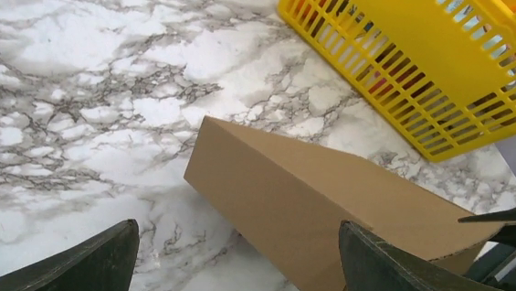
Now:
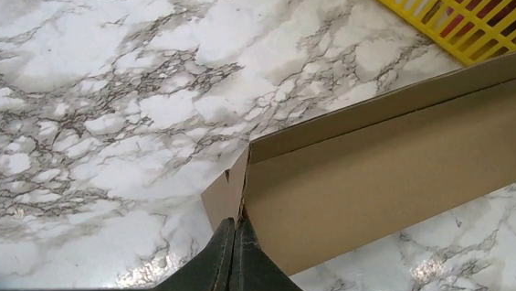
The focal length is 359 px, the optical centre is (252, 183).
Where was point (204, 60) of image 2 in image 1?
[190, 77]
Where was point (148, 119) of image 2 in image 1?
[140, 116]
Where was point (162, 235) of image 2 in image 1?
[149, 218]
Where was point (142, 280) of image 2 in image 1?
hidden
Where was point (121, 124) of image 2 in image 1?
[115, 117]
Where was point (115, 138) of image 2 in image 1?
[109, 128]
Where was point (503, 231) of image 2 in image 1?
hidden
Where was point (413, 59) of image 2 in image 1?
[348, 106]
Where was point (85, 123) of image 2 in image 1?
[81, 111]
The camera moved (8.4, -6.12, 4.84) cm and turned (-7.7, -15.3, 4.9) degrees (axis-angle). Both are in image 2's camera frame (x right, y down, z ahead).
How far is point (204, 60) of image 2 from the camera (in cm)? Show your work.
In image 1: (190, 77)
Lens distortion: small
Corrected for the turn = (190, 77) rotated by (7.7, 15.3, -4.9) degrees = (275, 26)
Parallax in x = 275 - 204 = 71 px
Pixels from centre = 275 - 252 = 23 px
Depth = (focal length × move right - pixels from centre × move ahead) / parallax = (359 × 8.4 - 23 × 4.84) / 71 = (3015.6 - 111.32) / 71 = 2904.28 / 71 = 40.9 cm
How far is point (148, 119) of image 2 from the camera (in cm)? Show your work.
In image 1: (140, 116)
Lens distortion: small
Corrected for the turn = (140, 116) rotated by (7.7, 15.3, -4.9) degrees = (230, 75)
Parallax in x = 230 - 148 = 82 px
Pixels from centre = 230 - 252 = -22 px
Depth = (focal length × move right - pixels from centre × move ahead) / parallax = (359 × 8.4 - (-22) × 4.84) / 82 = (3015.6 - (-106.48)) / 82 = 3122.08 / 82 = 38.1 cm
